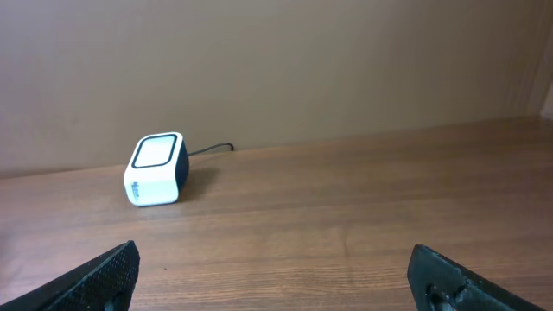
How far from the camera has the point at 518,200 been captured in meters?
0.366

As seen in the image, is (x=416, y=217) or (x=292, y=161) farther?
(x=292, y=161)

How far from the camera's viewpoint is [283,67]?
55.3 centimetres

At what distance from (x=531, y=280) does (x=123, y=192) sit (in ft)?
1.987

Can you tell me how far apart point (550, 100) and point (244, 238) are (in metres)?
0.661

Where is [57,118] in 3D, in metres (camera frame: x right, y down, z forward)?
(-0.482, -0.080, 0.618)

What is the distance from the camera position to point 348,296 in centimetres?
27.8

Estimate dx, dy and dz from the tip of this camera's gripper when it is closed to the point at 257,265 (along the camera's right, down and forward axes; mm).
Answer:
(-20, 96, 234)

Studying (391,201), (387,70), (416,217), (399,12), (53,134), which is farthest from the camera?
(53,134)

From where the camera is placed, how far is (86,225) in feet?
1.497

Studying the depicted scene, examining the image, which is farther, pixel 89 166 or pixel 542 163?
pixel 89 166

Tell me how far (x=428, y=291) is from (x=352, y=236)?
0.918 ft

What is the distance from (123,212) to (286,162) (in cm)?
30.1

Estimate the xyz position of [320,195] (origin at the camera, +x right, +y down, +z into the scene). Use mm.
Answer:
(74, 64, 439)

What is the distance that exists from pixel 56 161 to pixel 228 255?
576 mm

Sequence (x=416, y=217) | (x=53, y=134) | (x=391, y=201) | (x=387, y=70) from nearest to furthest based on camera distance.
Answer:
(x=416, y=217), (x=391, y=201), (x=387, y=70), (x=53, y=134)

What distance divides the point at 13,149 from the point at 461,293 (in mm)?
891

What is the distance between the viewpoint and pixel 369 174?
1.553 feet

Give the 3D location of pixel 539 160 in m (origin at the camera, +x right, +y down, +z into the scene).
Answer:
(0.422, 0.009, 0.441)

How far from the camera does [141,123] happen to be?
0.619m

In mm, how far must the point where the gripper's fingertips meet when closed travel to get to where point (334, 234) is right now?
283

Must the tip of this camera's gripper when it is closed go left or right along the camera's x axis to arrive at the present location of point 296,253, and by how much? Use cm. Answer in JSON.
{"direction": "right", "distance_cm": 2.8}

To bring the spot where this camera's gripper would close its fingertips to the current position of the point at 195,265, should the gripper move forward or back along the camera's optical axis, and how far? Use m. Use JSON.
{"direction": "forward", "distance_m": 0.248}

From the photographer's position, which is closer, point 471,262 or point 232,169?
point 471,262

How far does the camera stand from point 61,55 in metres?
0.555

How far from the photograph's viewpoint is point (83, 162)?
67.0cm

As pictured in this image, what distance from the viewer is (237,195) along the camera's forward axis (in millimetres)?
472
